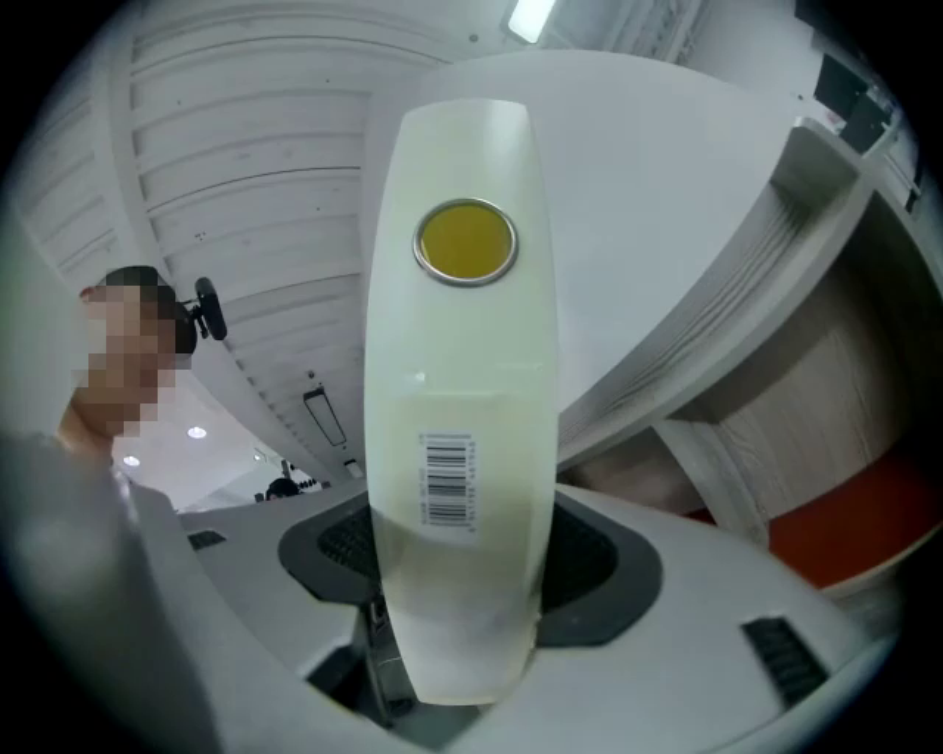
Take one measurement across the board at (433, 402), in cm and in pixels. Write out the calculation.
Real span ≈ 7.3 cm
Opposite edges: (364, 402), (556, 402)
Span in the image = 556 - 364 = 192 px
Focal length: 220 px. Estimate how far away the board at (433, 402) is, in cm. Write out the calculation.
Distance = focal length × real span / span in the image = 220 × 7.3 / 192 = 8.4 cm
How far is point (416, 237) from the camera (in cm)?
8.3
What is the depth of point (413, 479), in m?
0.079
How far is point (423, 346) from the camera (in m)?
0.083
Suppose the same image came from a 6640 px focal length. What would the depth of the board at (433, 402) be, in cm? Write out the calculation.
Distance = focal length × real span / span in the image = 6640 × 7.3 / 192 = 252.5 cm
